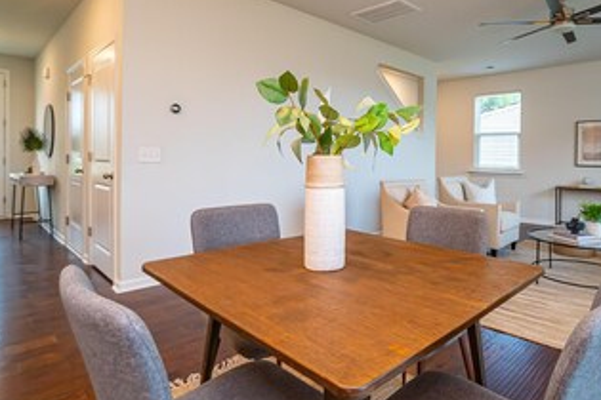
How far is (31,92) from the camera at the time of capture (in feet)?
23.6

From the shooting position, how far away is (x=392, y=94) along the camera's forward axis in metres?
5.34

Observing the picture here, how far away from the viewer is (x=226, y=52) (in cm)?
374

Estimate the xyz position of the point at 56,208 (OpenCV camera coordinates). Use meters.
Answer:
(-2.96, 0.08, 5.72)

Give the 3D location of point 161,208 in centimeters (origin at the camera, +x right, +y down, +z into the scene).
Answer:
(-105, 5, 350)

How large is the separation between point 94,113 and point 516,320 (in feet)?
12.9

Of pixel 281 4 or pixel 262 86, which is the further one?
pixel 281 4

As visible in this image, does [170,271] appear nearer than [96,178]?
Yes

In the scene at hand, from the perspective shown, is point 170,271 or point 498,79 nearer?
point 170,271

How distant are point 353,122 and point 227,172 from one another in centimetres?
263

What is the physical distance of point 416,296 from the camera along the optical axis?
3.54 ft

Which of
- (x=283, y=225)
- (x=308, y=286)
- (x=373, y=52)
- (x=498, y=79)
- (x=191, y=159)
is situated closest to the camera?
(x=308, y=286)

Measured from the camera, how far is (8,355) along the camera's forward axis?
8.03 feet

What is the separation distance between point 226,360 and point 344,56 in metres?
3.66

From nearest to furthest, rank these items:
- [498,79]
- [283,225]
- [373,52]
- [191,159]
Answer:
[191,159], [283,225], [373,52], [498,79]

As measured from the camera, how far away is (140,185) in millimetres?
3396

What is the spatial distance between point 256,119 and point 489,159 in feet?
15.4

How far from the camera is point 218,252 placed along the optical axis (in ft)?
5.41

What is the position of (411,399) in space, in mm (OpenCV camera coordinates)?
(314, 534, 1087)

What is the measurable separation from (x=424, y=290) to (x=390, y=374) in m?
0.46

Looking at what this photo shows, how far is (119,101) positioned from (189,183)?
0.81m

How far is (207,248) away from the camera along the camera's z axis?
1848 mm

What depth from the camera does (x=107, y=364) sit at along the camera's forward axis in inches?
29.7
